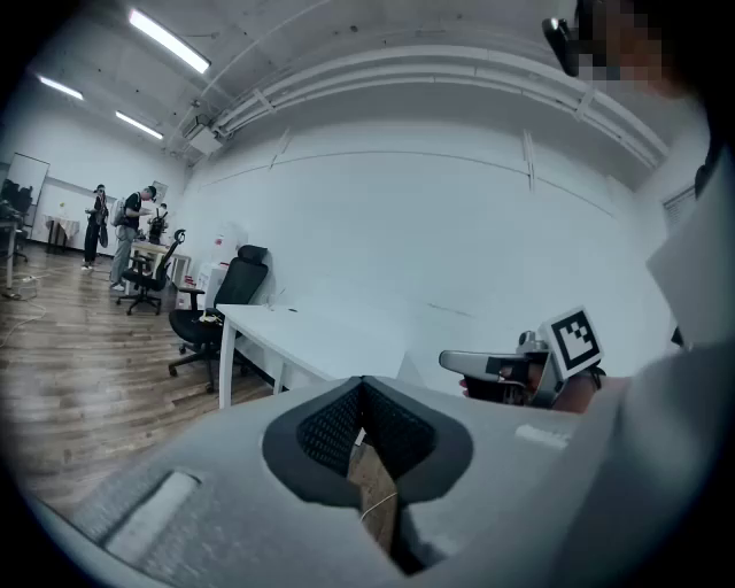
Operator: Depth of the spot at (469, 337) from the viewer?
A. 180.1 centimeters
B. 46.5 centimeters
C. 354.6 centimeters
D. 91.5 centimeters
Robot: D. 91.5 centimeters
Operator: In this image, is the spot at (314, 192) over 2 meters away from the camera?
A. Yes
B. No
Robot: B. No
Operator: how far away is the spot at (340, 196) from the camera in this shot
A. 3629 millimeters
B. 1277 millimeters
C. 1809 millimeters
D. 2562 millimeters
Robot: B. 1277 millimeters
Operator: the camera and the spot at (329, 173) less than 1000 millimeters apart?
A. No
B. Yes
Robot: A. No
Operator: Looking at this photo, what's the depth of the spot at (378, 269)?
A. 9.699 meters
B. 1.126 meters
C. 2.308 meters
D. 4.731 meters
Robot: B. 1.126 meters
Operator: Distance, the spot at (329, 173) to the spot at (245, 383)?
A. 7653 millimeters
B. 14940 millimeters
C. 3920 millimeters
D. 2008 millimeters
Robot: D. 2008 millimeters
